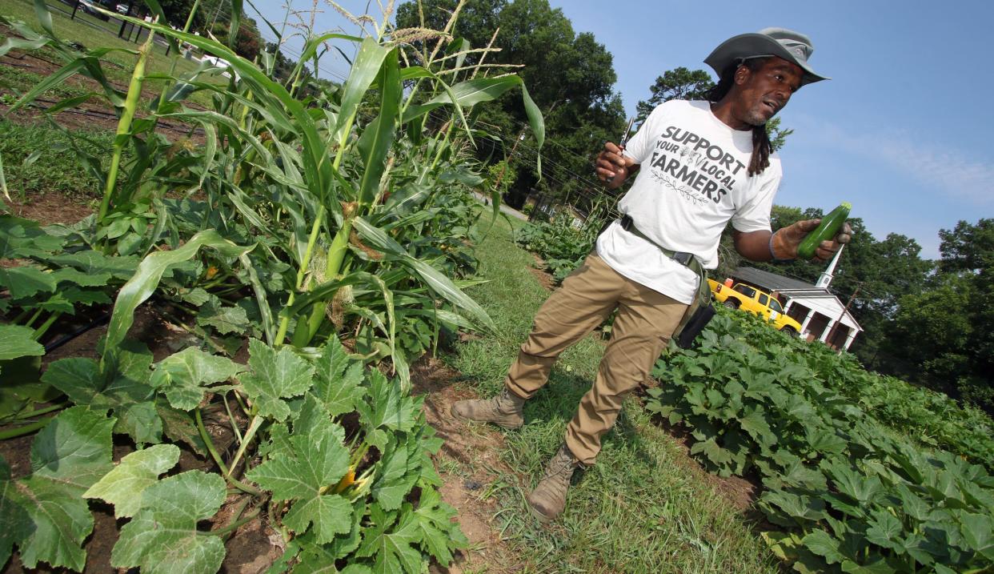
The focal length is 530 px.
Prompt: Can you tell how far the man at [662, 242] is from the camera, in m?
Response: roughly 1.747 m

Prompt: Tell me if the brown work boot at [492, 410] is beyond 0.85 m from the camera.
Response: yes

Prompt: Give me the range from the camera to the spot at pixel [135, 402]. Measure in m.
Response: roughly 1.169 m

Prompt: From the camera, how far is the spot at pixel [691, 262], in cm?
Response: roughly 177.7 cm

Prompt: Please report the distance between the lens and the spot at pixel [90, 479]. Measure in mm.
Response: roughly 1047 mm

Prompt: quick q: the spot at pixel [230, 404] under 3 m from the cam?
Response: yes

